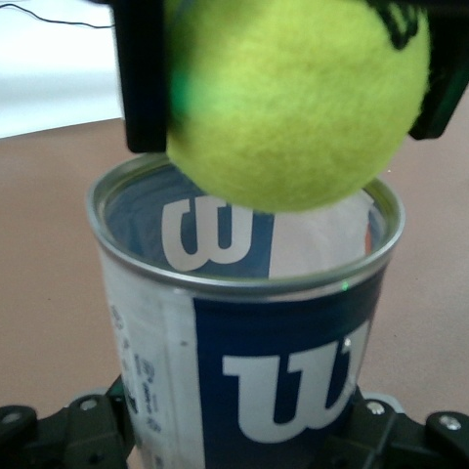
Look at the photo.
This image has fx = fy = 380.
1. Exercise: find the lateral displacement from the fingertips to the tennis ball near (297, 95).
Right: 1.6cm.
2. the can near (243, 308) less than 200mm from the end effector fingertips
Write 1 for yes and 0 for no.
1
